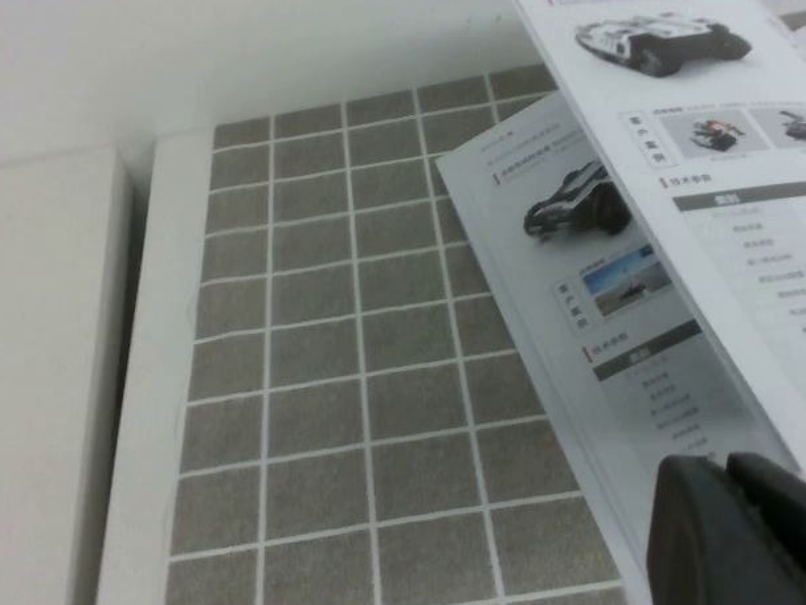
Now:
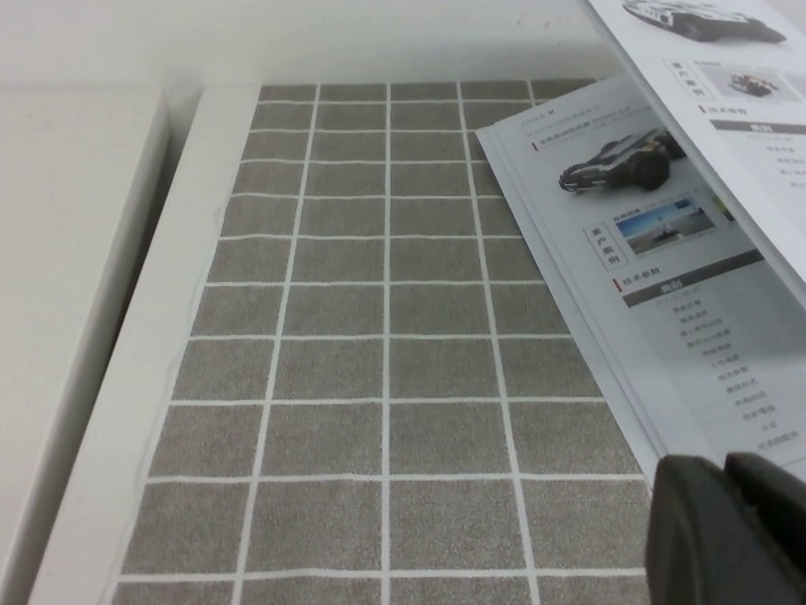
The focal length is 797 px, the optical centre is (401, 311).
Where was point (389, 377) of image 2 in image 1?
[374, 496]
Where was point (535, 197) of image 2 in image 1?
[500, 245]
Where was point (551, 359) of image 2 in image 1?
[528, 452]
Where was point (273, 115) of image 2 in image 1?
[230, 167]
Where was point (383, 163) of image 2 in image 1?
[346, 215]
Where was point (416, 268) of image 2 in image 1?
[389, 352]
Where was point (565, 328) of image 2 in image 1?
[540, 407]
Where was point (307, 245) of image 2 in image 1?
[281, 338]
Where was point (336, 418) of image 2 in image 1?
[328, 554]
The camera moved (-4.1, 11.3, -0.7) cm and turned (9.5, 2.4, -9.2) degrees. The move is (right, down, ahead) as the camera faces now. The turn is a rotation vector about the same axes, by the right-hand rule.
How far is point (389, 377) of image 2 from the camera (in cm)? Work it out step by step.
In image 1: (374, 496)
Lens distortion: small
Corrected for the turn = (374, 496) rotated by (-9.5, -2.4, 9.2) degrees = (296, 632)
Shift in y = 632 - 377 = 255 px
Pixels from centre = 632 - 311 = 321 px
Depth = (focal length × move down - pixels from centre × move ahead) / shift = (797 × 11.3 - 321 × (-0.7)) / 255 = (9006.1 - (-224.7)) / 255 = 9230.8 / 255 = 36.2 cm
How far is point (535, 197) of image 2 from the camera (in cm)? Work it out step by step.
In image 1: (500, 245)
Lens distortion: small
Corrected for the turn = (500, 245) rotated by (-9.5, -2.4, 9.2) degrees = (465, 391)
Shift in y = 391 - 197 = 194 px
Pixels from centre = 391 - 311 = 80 px
Depth = (focal length × move down - pixels from centre × move ahead) / shift = (797 × 11.3 - 80 × (-0.7)) / 194 = (9006.1 - (-56)) / 194 = 9062.1 / 194 = 46.7 cm
